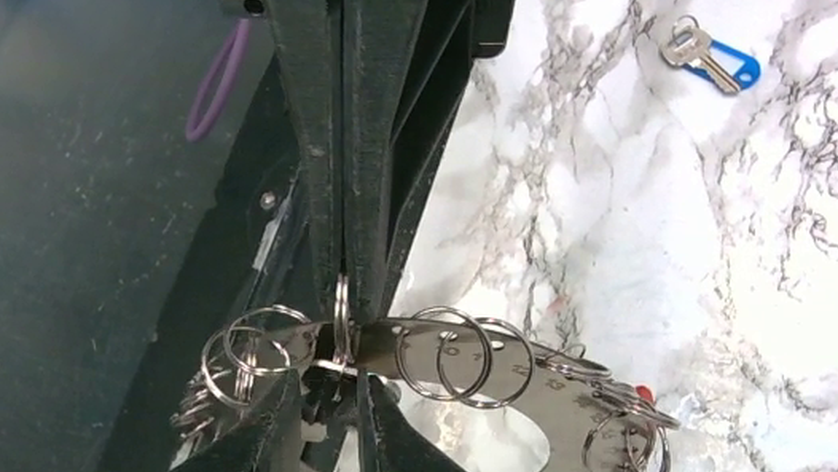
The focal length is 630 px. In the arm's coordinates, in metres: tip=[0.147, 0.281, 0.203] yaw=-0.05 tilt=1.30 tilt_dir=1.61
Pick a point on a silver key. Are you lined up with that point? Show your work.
Silver key: at (689, 48)
Going straight down, the gripper lands at: (334, 394)
Offset right in the image ≈ 0.154 m
Offset up in the image ≈ 0.240 m
Image right, in the arm's axes = (cos(yaw), sin(yaw)) = (cos(-0.05), sin(-0.05)) = (0.999, -0.050)
Image up, in the arm's axes = (-sin(yaw), cos(yaw)) = (0.050, 0.999)
Move = offset right * image right + offset up * image up = 0.154 * (0.999, -0.050) + 0.240 * (0.050, 0.999) = (0.166, 0.232) m
Target = tip + move = (0.147, 0.281) + (0.166, 0.232) = (0.313, 0.513) m
Length of the move = sqrt(0.166^2 + 0.232^2) = 0.285 m
Lined up (within 0.02 m)? 0.285 >= 0.02, so no
